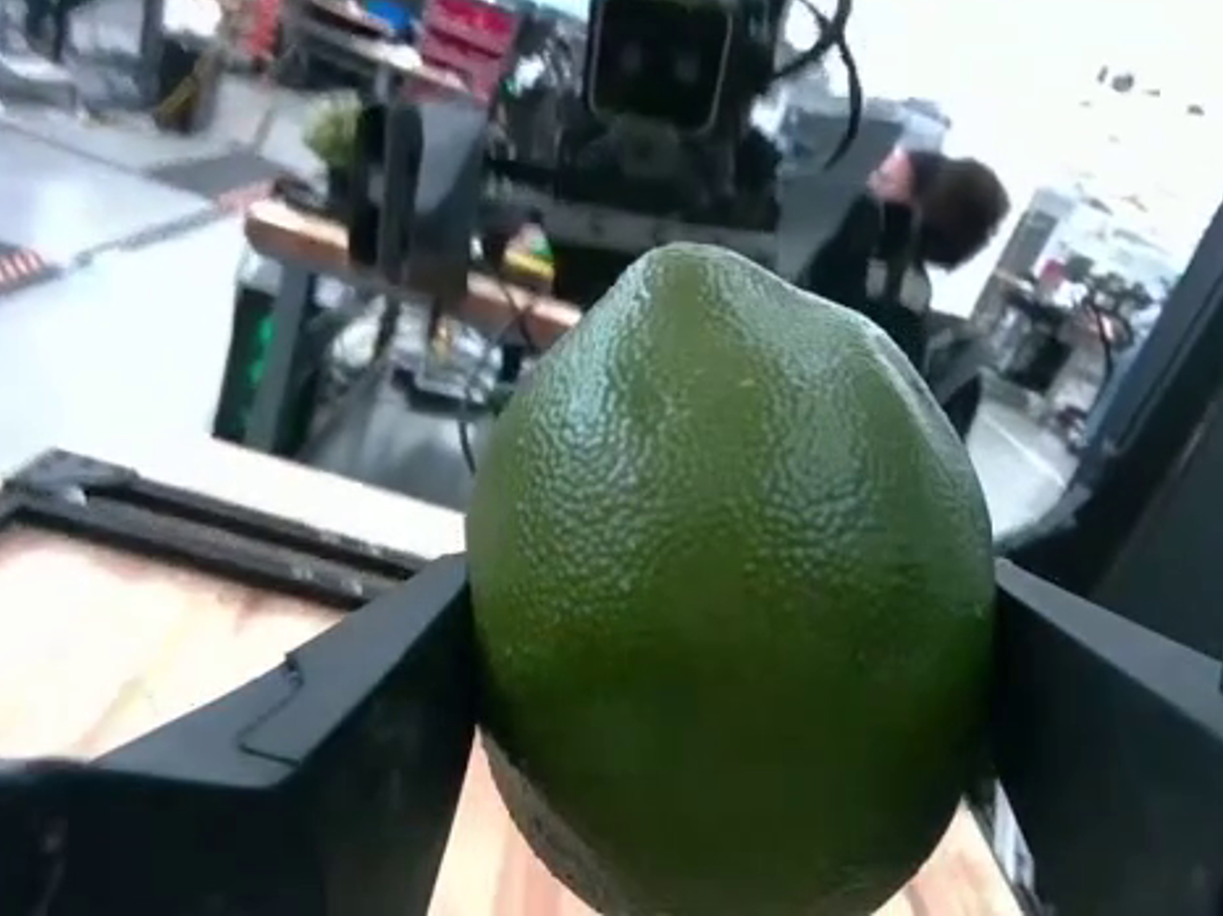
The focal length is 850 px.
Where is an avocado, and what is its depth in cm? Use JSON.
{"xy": [730, 573], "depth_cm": 8.5}
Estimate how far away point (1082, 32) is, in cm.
451.4
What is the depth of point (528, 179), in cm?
30.2
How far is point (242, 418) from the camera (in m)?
1.991
